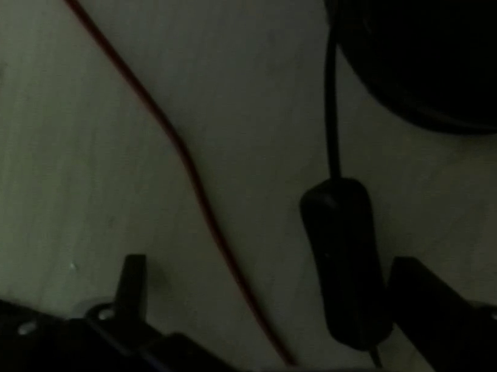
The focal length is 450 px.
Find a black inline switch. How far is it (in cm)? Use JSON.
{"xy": [337, 217], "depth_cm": 14.1}
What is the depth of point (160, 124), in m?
0.15
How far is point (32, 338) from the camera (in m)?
0.10
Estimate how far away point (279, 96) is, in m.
0.15
